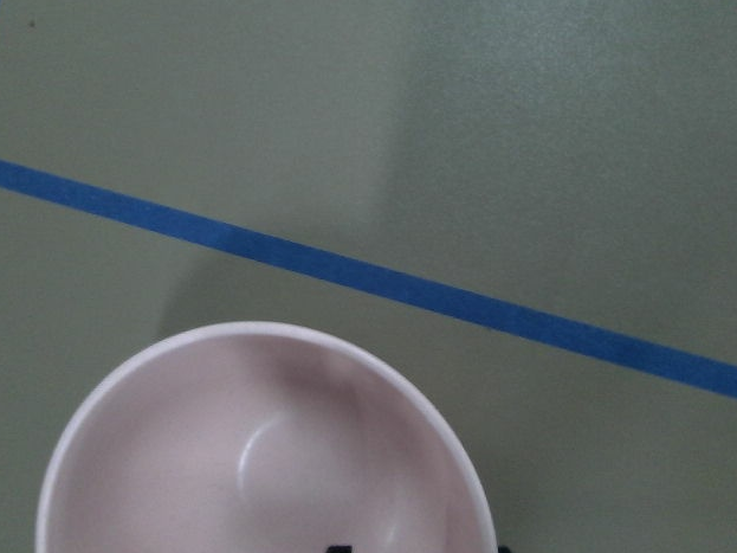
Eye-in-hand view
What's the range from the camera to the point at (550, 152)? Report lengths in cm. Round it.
18 cm
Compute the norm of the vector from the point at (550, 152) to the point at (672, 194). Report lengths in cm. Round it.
4 cm
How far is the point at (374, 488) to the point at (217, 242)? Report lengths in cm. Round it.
10 cm
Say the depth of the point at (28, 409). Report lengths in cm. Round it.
21 cm
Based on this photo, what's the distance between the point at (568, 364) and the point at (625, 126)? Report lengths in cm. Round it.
8 cm
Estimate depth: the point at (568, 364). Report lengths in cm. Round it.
18 cm
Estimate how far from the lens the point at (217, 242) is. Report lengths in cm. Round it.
20 cm
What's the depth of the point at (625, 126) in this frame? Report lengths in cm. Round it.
18 cm
